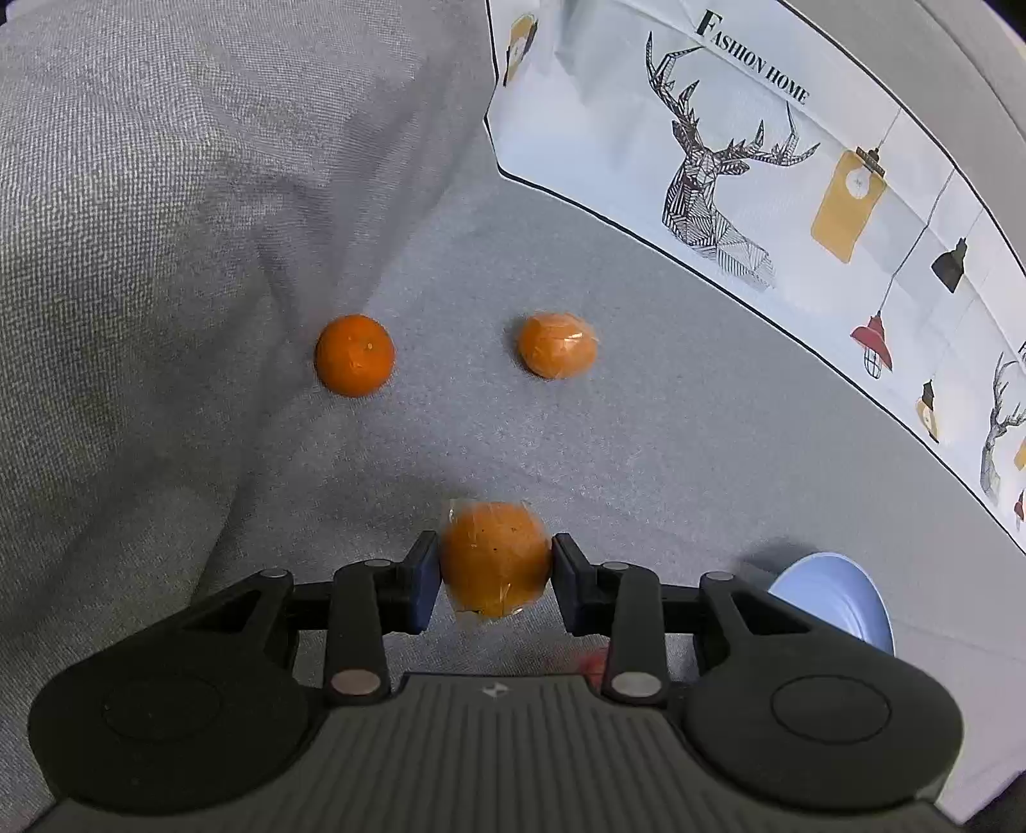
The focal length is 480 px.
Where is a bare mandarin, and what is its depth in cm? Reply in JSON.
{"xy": [354, 353], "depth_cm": 20.2}
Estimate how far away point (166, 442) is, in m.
0.115
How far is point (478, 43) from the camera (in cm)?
19.8
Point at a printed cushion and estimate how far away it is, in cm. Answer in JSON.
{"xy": [738, 160], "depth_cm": 34.5}
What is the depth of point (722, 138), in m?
0.340
